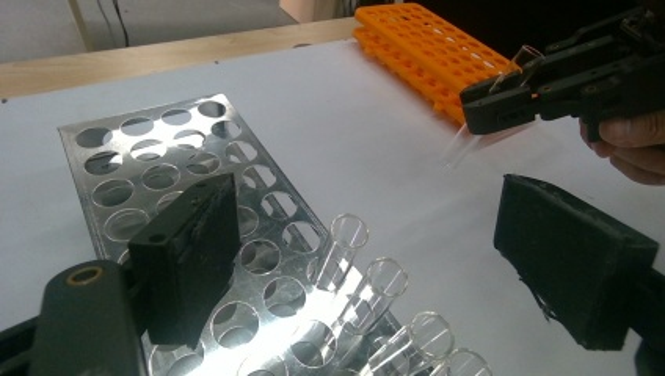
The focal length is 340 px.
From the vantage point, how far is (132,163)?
7.38 inches

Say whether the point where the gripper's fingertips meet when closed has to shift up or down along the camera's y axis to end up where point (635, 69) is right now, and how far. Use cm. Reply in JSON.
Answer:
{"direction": "up", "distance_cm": 6.2}

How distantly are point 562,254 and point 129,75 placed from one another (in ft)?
1.474

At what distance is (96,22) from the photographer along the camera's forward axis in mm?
1320

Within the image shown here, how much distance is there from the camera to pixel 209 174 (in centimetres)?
19.2

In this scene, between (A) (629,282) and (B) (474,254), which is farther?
(B) (474,254)

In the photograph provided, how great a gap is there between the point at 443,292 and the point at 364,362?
131 mm

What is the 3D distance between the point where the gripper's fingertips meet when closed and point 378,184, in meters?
0.205

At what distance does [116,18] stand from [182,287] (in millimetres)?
1644

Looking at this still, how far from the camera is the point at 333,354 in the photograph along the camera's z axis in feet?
0.457

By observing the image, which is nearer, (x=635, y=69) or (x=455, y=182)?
(x=635, y=69)

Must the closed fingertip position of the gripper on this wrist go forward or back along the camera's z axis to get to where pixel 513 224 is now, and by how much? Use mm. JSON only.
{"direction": "back", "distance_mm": 19}

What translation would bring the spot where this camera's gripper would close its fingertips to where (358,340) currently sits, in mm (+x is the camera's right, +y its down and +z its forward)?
(1, 63, 33)

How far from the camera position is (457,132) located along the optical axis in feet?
1.288

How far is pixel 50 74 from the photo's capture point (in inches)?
14.49

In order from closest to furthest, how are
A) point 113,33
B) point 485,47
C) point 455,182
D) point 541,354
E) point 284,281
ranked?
1. point 284,281
2. point 541,354
3. point 455,182
4. point 485,47
5. point 113,33

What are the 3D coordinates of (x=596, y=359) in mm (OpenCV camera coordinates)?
(184, 119, 235)

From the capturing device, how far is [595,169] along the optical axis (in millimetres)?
388

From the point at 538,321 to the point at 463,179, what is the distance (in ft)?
0.466

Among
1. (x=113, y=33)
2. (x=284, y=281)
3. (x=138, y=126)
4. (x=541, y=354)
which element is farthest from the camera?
(x=113, y=33)

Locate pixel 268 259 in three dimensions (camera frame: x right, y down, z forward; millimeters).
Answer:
(-30, 34, 163)

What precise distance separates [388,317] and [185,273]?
11.2 centimetres

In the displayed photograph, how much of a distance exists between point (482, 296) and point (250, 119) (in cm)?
26.3

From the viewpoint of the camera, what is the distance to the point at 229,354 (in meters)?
0.133

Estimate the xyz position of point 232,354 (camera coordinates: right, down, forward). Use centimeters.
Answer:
(-3.9, 6.5, 13.3)

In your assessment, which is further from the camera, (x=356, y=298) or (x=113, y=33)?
(x=113, y=33)

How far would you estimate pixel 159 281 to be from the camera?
0.218 ft
